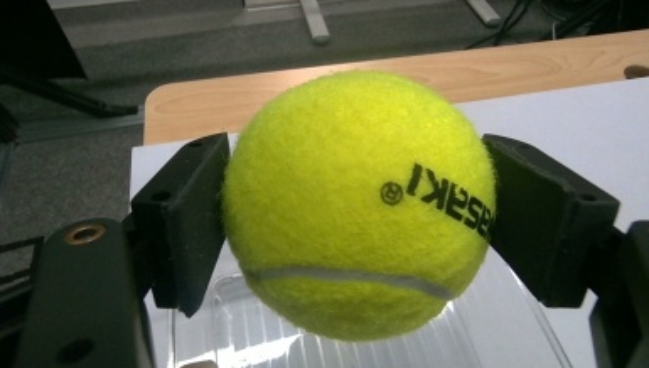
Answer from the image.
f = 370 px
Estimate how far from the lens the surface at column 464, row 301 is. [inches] It's 9.4 in away.
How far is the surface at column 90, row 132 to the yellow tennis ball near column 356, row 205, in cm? roughly 134.4 cm
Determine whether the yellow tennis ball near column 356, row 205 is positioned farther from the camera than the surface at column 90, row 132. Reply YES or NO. NO
